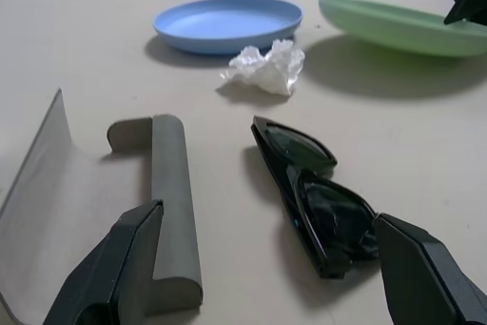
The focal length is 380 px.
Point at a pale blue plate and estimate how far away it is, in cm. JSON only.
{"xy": [211, 27], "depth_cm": 51.2}
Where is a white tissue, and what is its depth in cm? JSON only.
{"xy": [275, 71], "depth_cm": 33.7}
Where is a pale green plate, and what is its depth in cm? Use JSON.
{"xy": [393, 27], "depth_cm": 36.1}
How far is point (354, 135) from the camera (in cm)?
30.1
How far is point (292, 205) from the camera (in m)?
0.229
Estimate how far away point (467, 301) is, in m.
0.081
